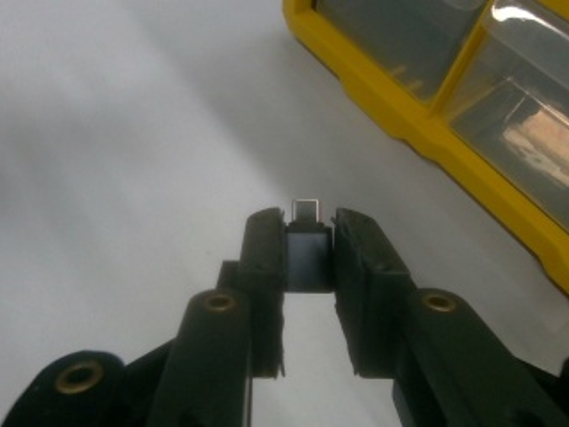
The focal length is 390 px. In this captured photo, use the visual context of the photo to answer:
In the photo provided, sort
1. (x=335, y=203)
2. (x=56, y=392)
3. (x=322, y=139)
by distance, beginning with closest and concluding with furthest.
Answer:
(x=56, y=392)
(x=335, y=203)
(x=322, y=139)

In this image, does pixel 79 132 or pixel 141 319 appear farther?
pixel 79 132

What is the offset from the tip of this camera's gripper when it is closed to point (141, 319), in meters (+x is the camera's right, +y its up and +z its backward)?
(-0.077, -0.046, -0.078)

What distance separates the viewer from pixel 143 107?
253 millimetres

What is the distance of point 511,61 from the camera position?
0.601 feet

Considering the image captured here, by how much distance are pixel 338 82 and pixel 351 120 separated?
34 millimetres

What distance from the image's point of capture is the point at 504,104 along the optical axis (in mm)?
198

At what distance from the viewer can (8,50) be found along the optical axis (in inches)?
10.52

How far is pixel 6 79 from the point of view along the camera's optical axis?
0.835 ft

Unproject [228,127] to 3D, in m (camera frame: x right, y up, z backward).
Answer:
(-0.037, 0.056, -0.250)

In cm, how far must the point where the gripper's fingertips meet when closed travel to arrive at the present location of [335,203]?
12.1

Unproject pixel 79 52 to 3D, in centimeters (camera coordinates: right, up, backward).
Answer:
(-14.8, 11.6, -27.1)

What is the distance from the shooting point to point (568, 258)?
0.197 m

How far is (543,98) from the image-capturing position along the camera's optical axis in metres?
0.181

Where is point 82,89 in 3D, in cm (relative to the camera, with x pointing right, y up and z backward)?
(-13.6, 8.4, -25.6)

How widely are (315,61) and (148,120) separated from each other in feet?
0.416

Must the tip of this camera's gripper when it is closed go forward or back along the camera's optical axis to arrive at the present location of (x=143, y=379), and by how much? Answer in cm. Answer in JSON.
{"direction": "back", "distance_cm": 5.1}

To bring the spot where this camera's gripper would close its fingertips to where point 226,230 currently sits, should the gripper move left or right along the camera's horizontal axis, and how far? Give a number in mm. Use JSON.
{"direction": "left", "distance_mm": 38}

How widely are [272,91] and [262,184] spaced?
0.247 ft

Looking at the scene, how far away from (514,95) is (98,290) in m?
0.230

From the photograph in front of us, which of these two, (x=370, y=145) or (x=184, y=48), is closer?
(x=370, y=145)

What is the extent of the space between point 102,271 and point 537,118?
0.230 meters

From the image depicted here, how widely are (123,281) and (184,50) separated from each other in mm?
175

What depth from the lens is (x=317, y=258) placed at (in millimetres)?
90

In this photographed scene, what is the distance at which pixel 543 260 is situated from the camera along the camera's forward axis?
208 mm

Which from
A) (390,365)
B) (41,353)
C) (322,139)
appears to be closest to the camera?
(390,365)

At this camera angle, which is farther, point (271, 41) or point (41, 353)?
point (271, 41)
